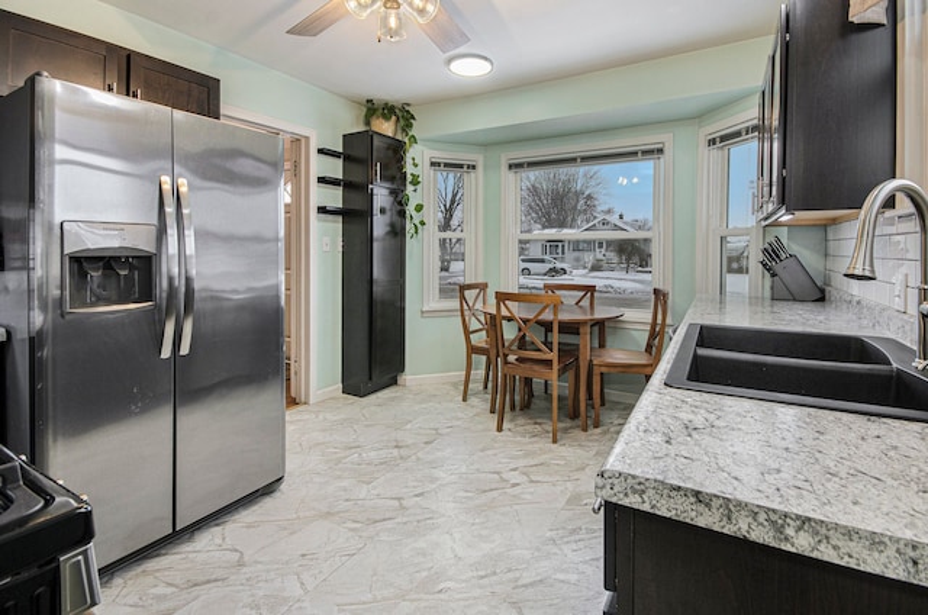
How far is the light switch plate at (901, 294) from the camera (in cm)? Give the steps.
Edges: (900, 270), (900, 311)
Physical size: about 13.0 cm
Size in the image = 311 - 270 = 41 px
Focal length: about 490 px
Depth = focal length * physical size / size in the image = 490 * 13.0 / 41 = 155.4 cm
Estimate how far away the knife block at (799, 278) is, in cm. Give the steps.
Edges: (786, 256), (821, 301)
Physical size: about 33.7 cm
Size in the image = sqrt((821 - 786)^2 + (301 - 256)^2) = 57 px
Depth = focal length * physical size / size in the image = 490 * 33.7 / 57 = 289.7 cm
